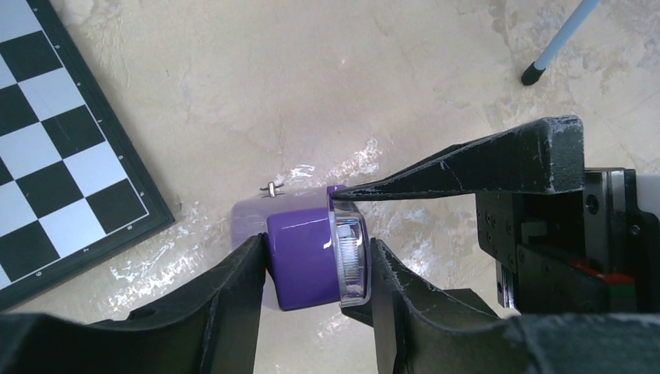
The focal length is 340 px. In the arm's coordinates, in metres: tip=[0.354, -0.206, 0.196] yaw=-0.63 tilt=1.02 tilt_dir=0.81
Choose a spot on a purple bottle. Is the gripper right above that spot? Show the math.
Purple bottle: pixel (312, 226)
Spot straight below the gripper: (317, 244)
Offset right in the picture ≈ -0.004 m
Offset up in the picture ≈ 0.007 m
Picture right, in the arm's axes = (cos(yaw), sin(yaw)) = (cos(-0.63), sin(-0.63)) = (0.808, -0.589)
Picture up, in the arm's axes = (-sin(yaw), cos(yaw)) = (0.589, 0.808)
Move = offset right × picture right + offset up × picture up = -0.004 × (0.808, -0.589) + 0.007 × (0.589, 0.808) = (0.001, 0.008) m
Target = tip + move = (0.354, -0.206) + (0.001, 0.008) = (0.355, -0.198) m
Distance to move = √(0.001² + 0.008²) = 0.008 m
Lined up (within 0.02 m)? 0.008 < 0.02, so yes
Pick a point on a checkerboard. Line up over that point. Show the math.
Checkerboard: pixel (81, 200)
Spot straight below the gripper: (317, 244)
Offset right in the picture ≈ -0.169 m
Offset up in the picture ≈ 0.034 m
Picture right, in the arm's axes = (cos(yaw), sin(yaw)) = (cos(-0.63), sin(-0.63)) = (0.808, -0.589)
Picture up, in the arm's axes = (-sin(yaw), cos(yaw)) = (0.589, 0.808)
Move = offset right × picture right + offset up × picture up = -0.169 × (0.808, -0.589) + 0.034 × (0.589, 0.808) = (-0.117, 0.127) m
Target = tip + move = (0.354, -0.206) + (-0.117, 0.127) = (0.237, -0.079) m
Distance to move = √((-0.117)² + 0.127²) = 0.173 m
Lined up to begin with (within 0.02 m)? 0.173 ≥ 0.02, so no
